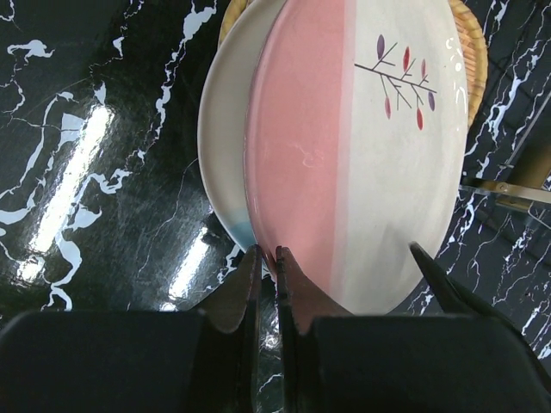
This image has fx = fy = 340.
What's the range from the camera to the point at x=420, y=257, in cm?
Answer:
19.5 cm
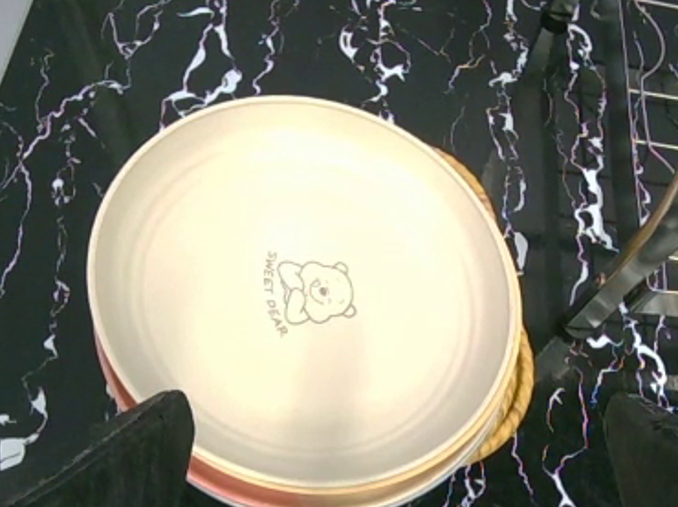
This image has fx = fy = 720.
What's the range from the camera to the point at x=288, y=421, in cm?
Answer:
32.0 cm
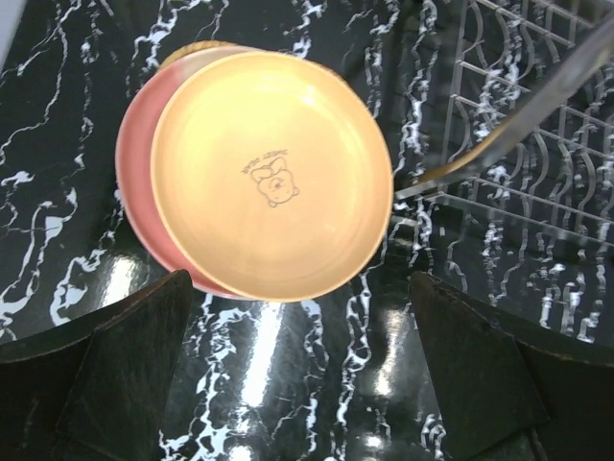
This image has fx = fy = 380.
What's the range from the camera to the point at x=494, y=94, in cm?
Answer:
47.5 cm
